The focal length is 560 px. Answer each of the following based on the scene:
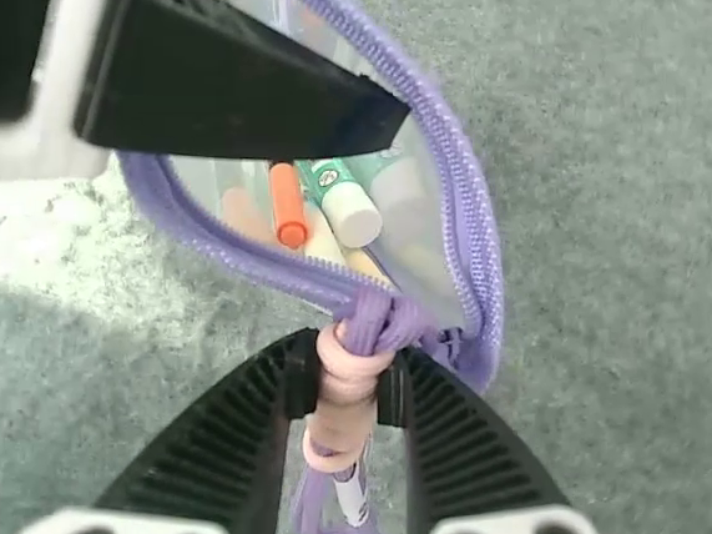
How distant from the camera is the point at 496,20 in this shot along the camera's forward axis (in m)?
0.376

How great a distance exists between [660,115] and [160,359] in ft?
1.082

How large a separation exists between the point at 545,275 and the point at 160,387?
214 mm

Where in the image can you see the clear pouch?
(403, 225)

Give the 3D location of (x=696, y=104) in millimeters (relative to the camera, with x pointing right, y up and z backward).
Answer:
(217, 104, -347)

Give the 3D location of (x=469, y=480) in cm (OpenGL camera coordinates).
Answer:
(1.7, -3.3, -8.6)

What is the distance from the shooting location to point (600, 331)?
11.70 inches

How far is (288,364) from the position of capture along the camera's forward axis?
0.119 meters

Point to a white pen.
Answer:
(323, 242)

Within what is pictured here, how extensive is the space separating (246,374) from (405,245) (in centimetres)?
20.3

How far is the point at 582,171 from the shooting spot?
332mm

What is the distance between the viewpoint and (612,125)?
343mm

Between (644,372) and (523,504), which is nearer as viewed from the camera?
(523,504)

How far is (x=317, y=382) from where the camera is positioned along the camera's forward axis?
125 millimetres

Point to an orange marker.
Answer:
(286,201)

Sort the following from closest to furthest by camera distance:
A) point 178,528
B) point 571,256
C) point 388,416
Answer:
point 178,528 < point 388,416 < point 571,256

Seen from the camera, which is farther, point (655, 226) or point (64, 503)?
point (655, 226)

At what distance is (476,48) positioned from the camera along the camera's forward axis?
36.8cm

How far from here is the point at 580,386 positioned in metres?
0.288

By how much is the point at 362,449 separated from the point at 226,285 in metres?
0.192
